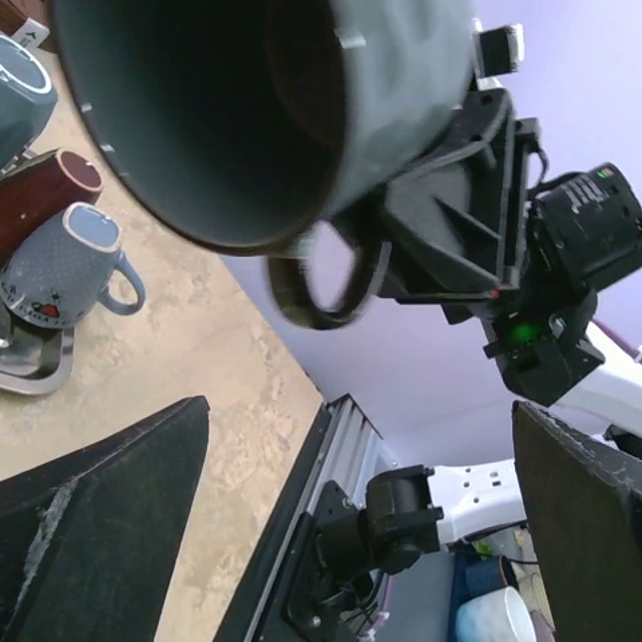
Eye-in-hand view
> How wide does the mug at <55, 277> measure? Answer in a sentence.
I'd say 96 mm.
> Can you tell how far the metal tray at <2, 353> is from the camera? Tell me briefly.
376 mm.
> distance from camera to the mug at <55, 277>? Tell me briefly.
Maybe 383 mm.
